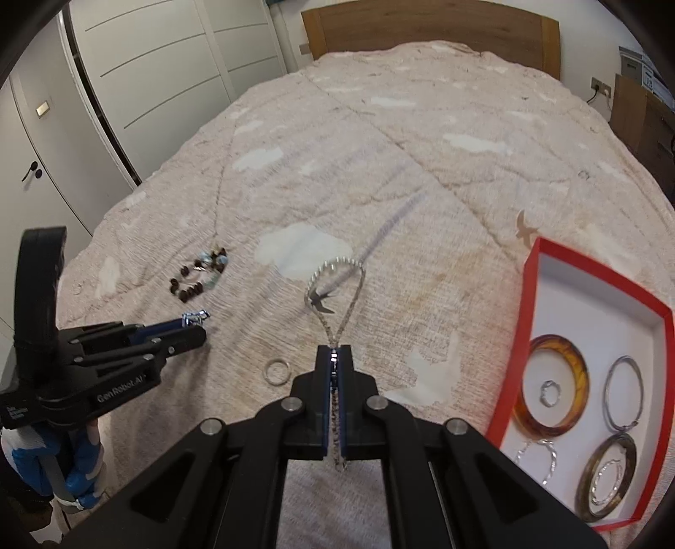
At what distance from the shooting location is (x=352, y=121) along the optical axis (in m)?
0.426

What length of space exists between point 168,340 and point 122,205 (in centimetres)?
59.1

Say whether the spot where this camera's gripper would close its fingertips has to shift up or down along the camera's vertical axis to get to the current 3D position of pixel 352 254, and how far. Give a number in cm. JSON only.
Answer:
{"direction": "up", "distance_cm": 6.3}

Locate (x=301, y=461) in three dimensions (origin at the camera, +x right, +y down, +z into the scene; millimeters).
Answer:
(-21, 115, 139)

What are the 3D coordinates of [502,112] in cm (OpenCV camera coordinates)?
(39.7, -40.6, 41.4)

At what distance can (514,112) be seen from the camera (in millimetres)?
417

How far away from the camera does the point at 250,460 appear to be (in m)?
0.052

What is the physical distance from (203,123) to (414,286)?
1.359m

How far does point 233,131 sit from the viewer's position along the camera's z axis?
0.572 meters

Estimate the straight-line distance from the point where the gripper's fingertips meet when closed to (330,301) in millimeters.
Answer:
76

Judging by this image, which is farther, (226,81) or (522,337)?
(226,81)

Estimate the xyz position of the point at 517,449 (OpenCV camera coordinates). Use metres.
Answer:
(0.120, 0.108, 0.112)

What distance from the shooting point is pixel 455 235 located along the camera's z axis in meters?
0.216

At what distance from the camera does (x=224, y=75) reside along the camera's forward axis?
977 mm

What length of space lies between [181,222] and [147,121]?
937mm

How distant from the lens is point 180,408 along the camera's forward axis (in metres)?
0.182

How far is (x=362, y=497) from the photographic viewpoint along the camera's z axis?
0.117 meters

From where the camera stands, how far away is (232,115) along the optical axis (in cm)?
70.9

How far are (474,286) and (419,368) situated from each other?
80 mm

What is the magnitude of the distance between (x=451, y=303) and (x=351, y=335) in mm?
78

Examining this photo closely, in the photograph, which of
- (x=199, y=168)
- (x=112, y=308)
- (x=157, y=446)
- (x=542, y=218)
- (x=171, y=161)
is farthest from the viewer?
(x=171, y=161)

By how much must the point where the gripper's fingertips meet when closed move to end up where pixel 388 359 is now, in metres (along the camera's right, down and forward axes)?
(0.035, 0.013, 0.037)

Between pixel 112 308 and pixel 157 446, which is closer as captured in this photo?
pixel 157 446

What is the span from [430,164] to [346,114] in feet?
0.908

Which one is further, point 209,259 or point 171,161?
point 171,161

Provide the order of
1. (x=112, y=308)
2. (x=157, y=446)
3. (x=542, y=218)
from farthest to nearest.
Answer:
(x=112, y=308)
(x=542, y=218)
(x=157, y=446)

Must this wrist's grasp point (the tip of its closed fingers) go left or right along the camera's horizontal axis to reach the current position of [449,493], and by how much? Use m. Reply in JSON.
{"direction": "right", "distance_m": 0.030}
